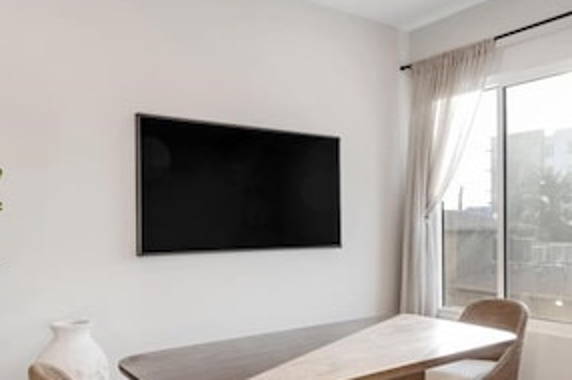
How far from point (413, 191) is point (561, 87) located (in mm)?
1312

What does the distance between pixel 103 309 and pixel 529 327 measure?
2653 mm

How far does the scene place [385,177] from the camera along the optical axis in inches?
171

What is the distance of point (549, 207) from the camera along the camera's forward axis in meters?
3.41

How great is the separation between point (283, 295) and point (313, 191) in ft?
2.51

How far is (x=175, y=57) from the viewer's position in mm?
3456

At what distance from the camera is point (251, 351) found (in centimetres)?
266

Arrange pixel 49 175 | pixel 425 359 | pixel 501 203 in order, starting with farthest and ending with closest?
pixel 501 203 > pixel 49 175 > pixel 425 359

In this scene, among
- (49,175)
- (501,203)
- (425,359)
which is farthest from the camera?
(501,203)

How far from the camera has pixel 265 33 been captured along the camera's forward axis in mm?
3809

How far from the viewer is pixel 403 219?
4.35 meters

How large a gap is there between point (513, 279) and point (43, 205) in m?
2.96

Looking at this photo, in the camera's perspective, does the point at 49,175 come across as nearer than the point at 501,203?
Yes

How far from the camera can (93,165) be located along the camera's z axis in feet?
10.4

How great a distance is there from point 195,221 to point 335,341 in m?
1.18

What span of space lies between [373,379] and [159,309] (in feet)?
5.22

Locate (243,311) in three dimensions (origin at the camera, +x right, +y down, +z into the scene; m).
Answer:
(-0.26, 0.80, 3.57)

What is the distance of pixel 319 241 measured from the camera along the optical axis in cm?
390

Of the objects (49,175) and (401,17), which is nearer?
(49,175)

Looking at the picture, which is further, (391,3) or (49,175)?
(391,3)

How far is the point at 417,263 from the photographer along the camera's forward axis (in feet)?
13.4

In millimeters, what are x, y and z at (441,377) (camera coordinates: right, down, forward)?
(908, 1091, 2979)

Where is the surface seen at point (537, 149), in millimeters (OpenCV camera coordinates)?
(1725, -277, 3534)
